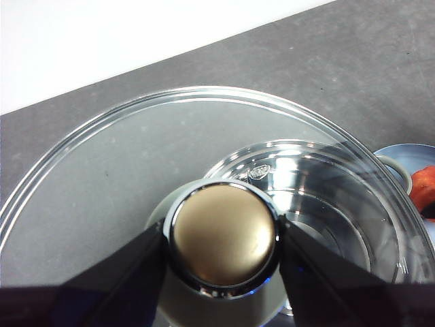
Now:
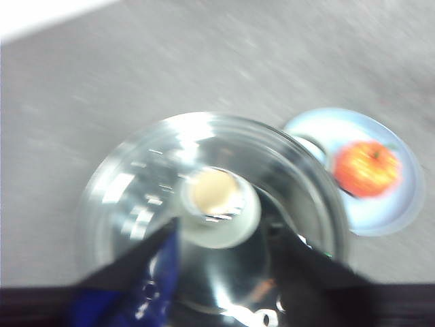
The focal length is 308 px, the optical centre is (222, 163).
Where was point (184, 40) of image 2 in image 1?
[274, 78]
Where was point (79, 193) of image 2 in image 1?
hidden
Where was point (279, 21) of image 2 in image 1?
[365, 63]
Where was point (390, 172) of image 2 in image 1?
out of view
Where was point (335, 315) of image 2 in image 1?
on the gripper
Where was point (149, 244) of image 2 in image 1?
on the gripper
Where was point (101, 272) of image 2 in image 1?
on the gripper
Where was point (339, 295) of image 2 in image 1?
on the gripper
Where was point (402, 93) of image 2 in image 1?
out of view
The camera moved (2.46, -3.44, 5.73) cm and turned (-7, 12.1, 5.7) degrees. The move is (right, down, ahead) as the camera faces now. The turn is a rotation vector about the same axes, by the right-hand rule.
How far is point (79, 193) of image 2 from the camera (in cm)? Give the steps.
Same point in image 1: hidden, so can't triangulate
Estimated depth ≈ 44.0 cm
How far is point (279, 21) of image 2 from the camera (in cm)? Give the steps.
Same point in image 1: (365, 63)
Lens distortion: small
Without the rotation = (365, 63) rotated by (7, -12.1, -5.7) degrees = (285, 18)
Shift in x = 285 − 279 = 6 px, too small to triangulate
Estimated depth ≈ 64.3 cm
